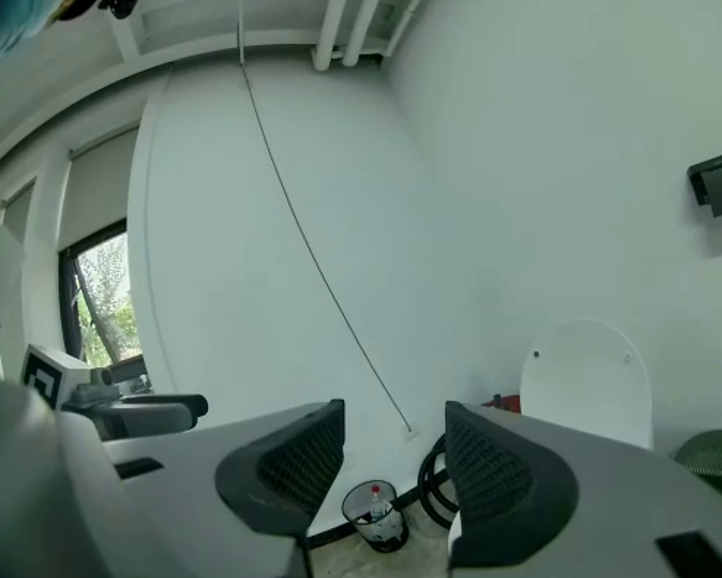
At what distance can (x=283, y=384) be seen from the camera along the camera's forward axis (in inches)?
32.16

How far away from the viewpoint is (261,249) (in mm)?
881

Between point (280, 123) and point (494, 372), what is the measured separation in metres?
1.80

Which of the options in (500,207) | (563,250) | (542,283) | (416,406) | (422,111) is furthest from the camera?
(422,111)

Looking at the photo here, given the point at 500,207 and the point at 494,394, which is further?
the point at 494,394

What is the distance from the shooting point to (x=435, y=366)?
3.332 feet

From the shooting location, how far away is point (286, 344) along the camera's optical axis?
84.8cm

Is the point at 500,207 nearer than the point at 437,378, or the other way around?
the point at 500,207

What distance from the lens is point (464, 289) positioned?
1.14 metres

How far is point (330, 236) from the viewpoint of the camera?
38.23 inches

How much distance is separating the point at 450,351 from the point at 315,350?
0.67 meters

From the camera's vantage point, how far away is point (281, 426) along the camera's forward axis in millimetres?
82

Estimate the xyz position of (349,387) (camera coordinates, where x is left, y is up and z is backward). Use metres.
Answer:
(0.055, -0.411, -0.884)

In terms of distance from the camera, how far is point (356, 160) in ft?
3.53

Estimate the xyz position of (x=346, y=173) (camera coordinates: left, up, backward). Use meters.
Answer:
(0.082, 0.579, -1.045)

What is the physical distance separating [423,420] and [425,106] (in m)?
1.72

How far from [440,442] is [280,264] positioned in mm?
1136

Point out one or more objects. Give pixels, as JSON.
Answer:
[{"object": "raised lid", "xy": [587, 384]}]
